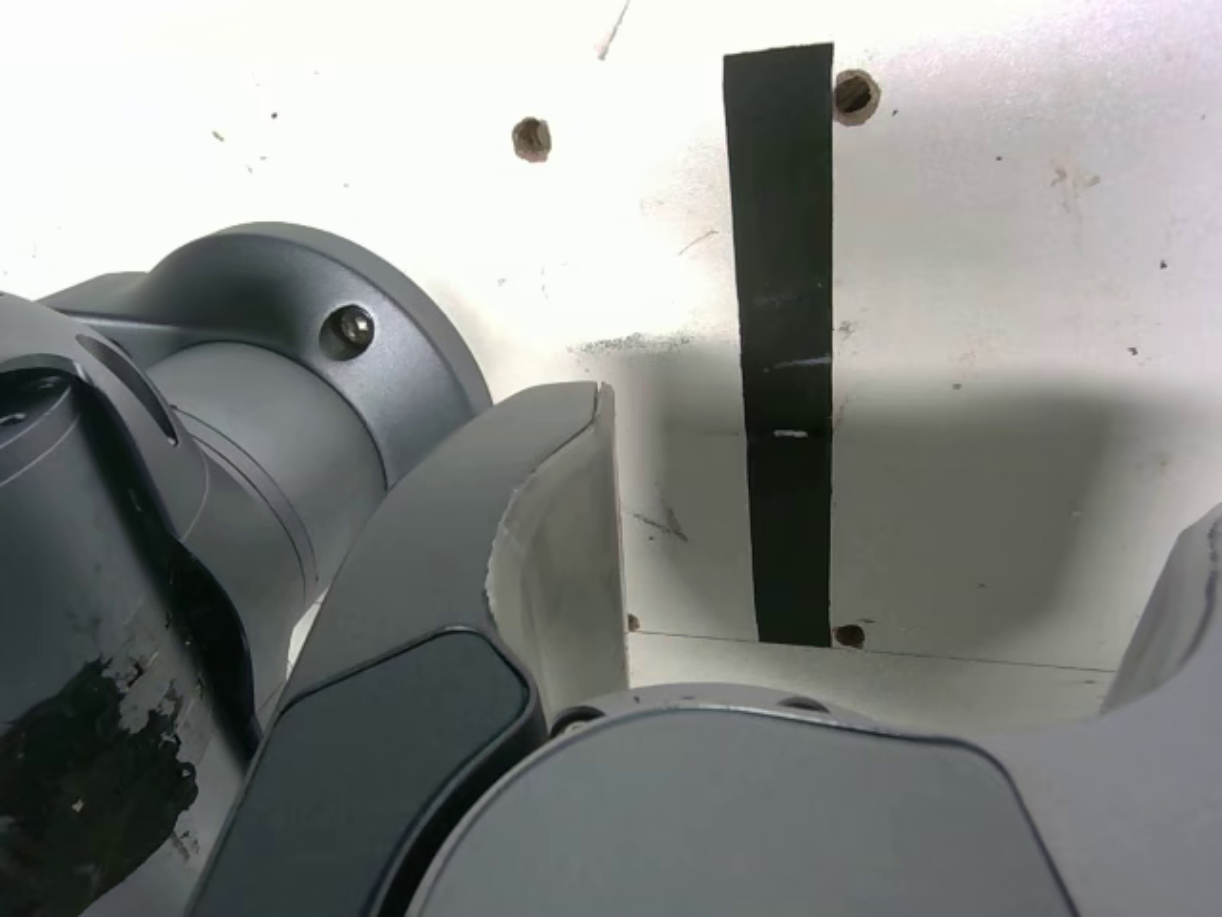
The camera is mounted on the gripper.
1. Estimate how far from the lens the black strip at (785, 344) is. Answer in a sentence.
The estimated depth of the black strip at (785, 344) from the camera is 16.5cm.
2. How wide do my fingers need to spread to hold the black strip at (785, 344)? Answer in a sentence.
The black strip at (785, 344) has a width of 2.0cm.
